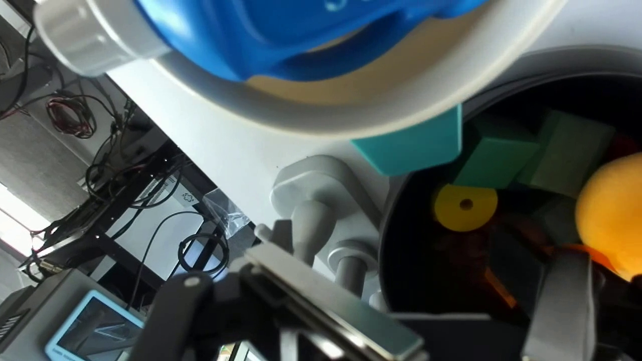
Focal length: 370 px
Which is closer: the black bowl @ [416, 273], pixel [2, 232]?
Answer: the black bowl @ [416, 273]
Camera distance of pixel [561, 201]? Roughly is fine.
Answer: 8 inches
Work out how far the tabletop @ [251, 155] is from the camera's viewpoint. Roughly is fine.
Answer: 9 inches
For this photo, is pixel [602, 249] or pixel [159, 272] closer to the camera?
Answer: pixel [602, 249]
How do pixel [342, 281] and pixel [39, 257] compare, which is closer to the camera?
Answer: pixel [342, 281]
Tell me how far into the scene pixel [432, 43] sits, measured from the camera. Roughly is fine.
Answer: 4 inches
